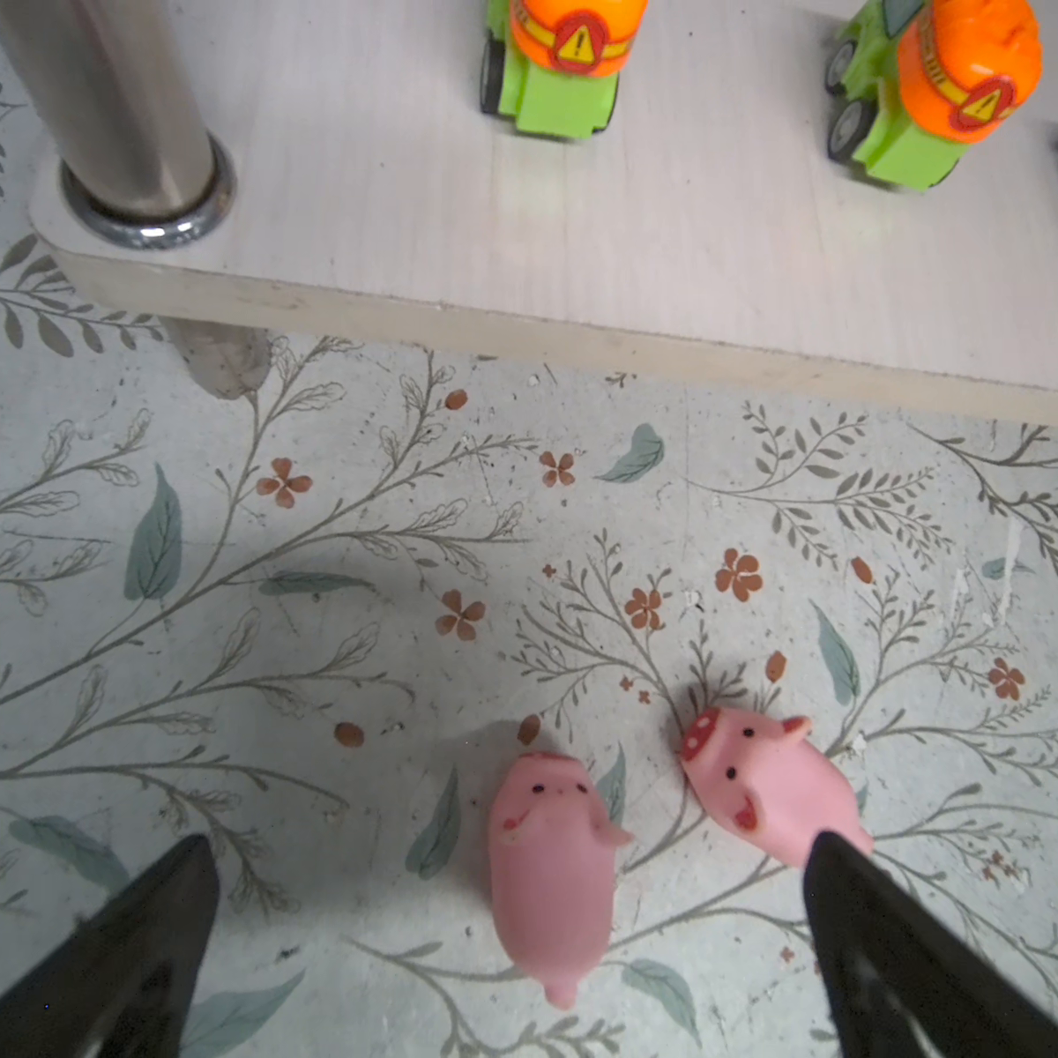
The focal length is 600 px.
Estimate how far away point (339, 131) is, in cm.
12.9
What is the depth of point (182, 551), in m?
0.162
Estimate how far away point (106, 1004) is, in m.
0.069
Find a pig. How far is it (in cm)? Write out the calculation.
Location: (552, 843)
Opposite edges: (490, 866), (612, 893)
Span in pixels = sqrt((612 - 490)^2 + (893 - 866)^2) = 125 px
True span: about 2.9 cm
Depth = focal length * true span / span in pixels = 600 * 2.9 / 125 = 13.9 cm
